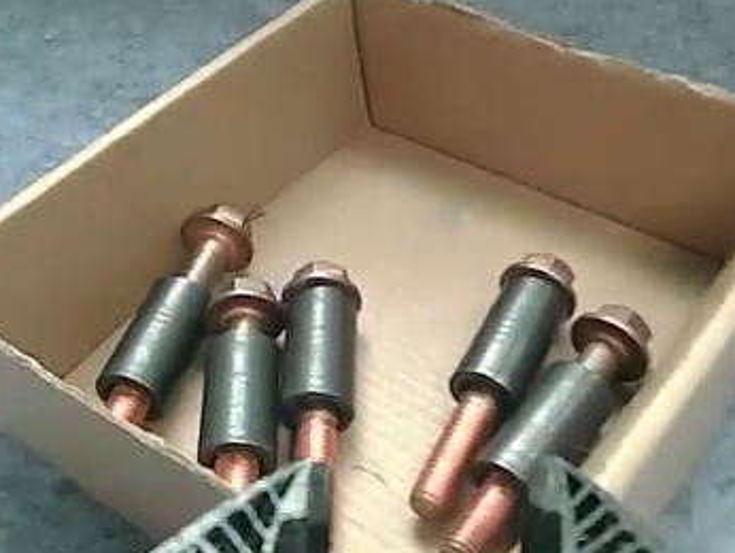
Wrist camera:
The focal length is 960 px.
[request] What's the depth of point (600, 383) in this frame?
[reply] 216 millimetres
[request] Point (230, 181): more than 480 millimetres from the lens or not? Reply YES or NO.
[reply] NO
[request] Range to point (676, 541)?
[reply] 205 millimetres
[request] Compute the depth of point (330, 69) in camera coordinates.
[reply] 296 millimetres
[request] Work out how far point (332, 337) is from the camera's viewpoint.
[reply] 233 millimetres
[request] How far is point (648, 551) from where the picture was taken?
[reply] 100 millimetres
